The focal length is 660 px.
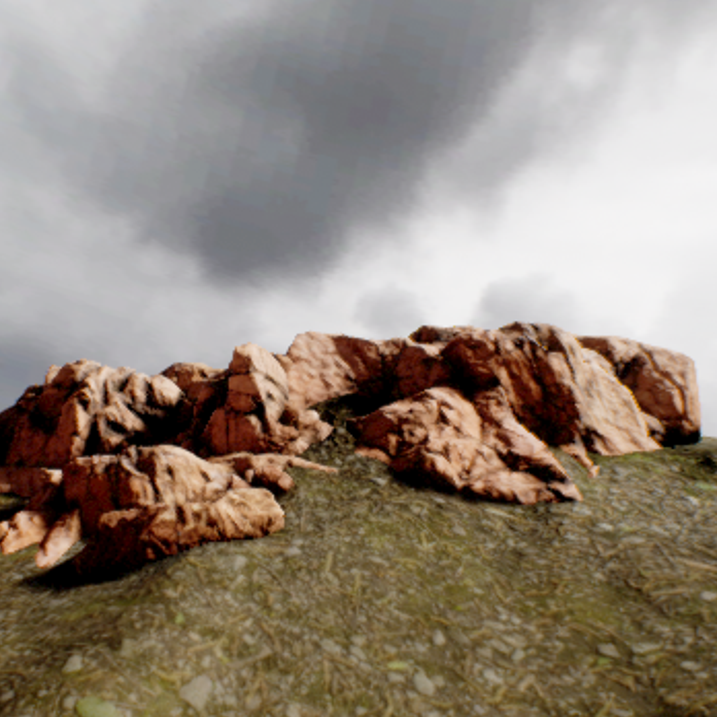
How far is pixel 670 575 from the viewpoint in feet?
114

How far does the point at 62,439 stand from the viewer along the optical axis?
49.9m

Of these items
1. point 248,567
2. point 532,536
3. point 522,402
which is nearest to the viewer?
point 248,567

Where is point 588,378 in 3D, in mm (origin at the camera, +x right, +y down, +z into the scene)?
(19127, 2024, 58384)

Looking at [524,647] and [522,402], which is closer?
[524,647]

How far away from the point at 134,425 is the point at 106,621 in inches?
1217

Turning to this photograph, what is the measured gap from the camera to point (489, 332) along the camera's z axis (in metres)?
56.3

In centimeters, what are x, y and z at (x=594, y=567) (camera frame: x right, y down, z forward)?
(1249, 1146, 3640)

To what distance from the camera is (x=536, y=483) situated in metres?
45.8

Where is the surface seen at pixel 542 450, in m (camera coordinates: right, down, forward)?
(12.65, 6.70, 47.50)

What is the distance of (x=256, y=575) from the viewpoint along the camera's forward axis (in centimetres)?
3076

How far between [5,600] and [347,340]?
37059 millimetres

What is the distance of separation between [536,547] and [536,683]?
12.7 meters

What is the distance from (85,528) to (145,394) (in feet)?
60.0

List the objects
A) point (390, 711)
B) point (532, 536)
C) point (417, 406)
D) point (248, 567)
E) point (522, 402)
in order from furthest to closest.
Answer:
point (522, 402), point (417, 406), point (532, 536), point (248, 567), point (390, 711)

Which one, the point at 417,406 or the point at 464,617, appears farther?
the point at 417,406

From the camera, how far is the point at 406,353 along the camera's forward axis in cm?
5730

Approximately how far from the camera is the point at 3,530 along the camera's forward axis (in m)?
39.1

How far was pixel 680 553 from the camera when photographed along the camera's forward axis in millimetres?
37647

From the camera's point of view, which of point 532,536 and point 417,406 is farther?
point 417,406

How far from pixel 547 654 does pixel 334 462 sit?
21.0 meters

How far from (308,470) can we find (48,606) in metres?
19.9

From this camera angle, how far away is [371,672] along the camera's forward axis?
25974mm
